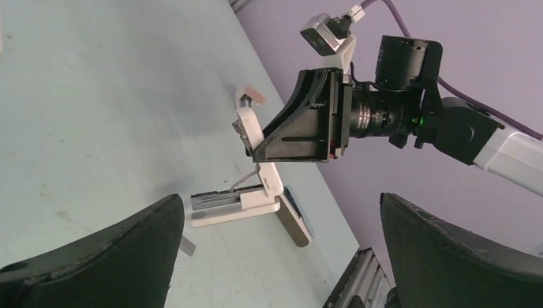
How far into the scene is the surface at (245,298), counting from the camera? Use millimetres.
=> 422 mm
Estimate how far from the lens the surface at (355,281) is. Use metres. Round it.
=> 0.69 m
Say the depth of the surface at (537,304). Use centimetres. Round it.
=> 5 cm
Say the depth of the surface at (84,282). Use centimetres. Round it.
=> 8 cm
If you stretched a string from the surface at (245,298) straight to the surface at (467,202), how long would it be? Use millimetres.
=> 569 mm
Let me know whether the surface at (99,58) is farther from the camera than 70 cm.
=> no
